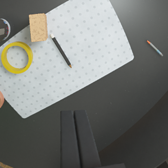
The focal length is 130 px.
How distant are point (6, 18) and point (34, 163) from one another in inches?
27.65

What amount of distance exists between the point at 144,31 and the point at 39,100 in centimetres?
42.7

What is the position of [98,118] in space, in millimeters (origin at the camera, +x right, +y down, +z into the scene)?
(59, 136, 518)

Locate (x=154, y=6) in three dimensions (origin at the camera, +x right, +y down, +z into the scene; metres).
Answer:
(0.253, -0.259, 0.362)

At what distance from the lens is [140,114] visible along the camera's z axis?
0.56 meters

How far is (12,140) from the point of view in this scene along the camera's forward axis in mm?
503

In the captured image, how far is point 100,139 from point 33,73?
423mm

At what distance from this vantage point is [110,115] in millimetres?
525

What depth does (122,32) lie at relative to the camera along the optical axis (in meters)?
0.38

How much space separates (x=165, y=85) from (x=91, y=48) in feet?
1.25

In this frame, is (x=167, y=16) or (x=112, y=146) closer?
(x=167, y=16)

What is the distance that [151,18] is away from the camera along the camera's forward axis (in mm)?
380

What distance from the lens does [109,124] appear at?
54.7 cm

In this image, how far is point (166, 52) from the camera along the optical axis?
17.57 inches

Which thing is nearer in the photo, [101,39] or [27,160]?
[101,39]

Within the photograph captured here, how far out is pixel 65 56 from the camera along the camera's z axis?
376 mm

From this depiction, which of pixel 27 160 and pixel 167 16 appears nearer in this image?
pixel 167 16

